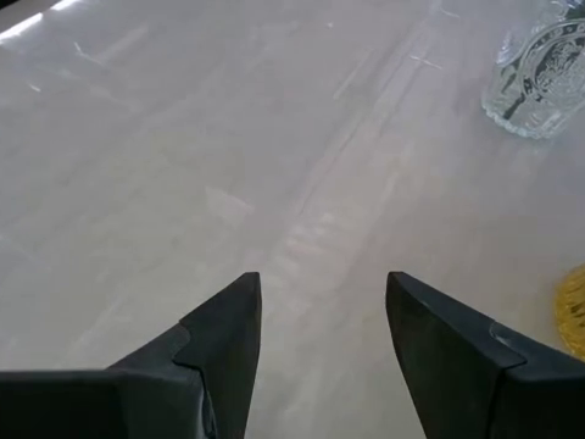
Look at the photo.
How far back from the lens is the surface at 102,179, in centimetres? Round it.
From the viewpoint of this photo, the surface at 102,179 is 20 cm away.
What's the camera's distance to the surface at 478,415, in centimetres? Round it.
The surface at 478,415 sits 6 cm from the camera.
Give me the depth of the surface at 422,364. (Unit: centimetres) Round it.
In this image, the depth of the surface at 422,364 is roughly 8 cm.
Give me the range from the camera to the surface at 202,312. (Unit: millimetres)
The surface at 202,312 sits 79 mm from the camera.
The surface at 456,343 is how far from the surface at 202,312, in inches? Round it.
As the crow flies, the surface at 202,312 to the surface at 456,343 is 2 in.
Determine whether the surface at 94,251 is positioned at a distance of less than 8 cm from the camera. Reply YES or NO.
NO
